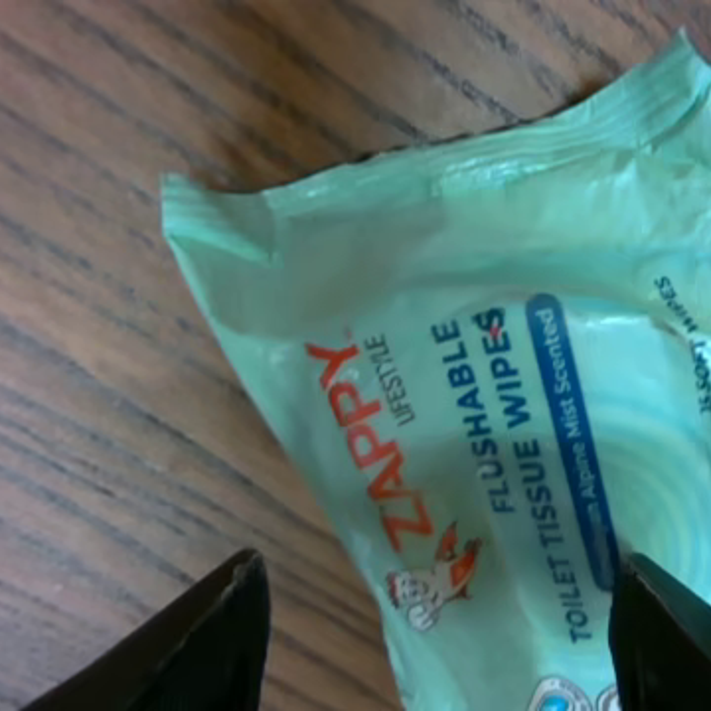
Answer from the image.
Operator: How much more must the gripper move forward for its fingers to be level with the teal packet at pixel x=484, y=297?
Robot: 1.8 cm
Operator: how far left-right is the teal packet at pixel x=484, y=297 relative to the hand
Robot: Right: 0.7 cm
Operator: According to the camera on the gripper, do we move up or down to point at the teal packet at pixel x=484, y=297?
Robot: Up
